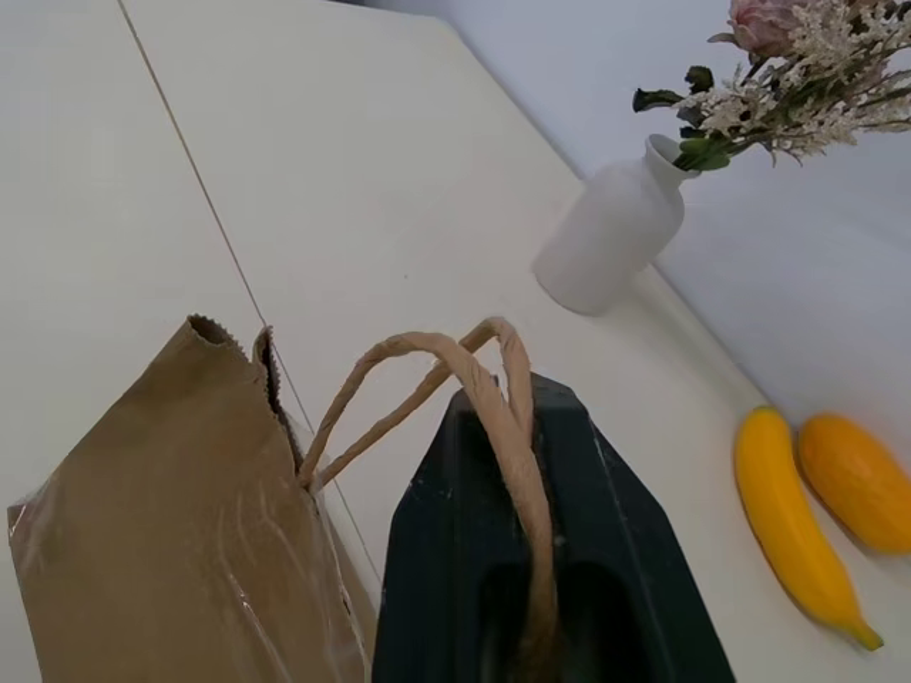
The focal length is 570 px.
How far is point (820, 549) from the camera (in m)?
0.40
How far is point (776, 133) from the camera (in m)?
0.34
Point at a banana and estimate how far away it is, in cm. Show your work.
Position in the image: (807, 568)
Opposite edges: (765, 551), (818, 528)
Apparent span = √((818 - 765)² + (551 - 528)²) = 58 px
Actual span ≈ 4.1 cm
Distance from the camera = focal length · actual span / apparent span = 570 · 4.1 / 58 = 40.3 cm
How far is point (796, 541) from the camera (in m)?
0.40
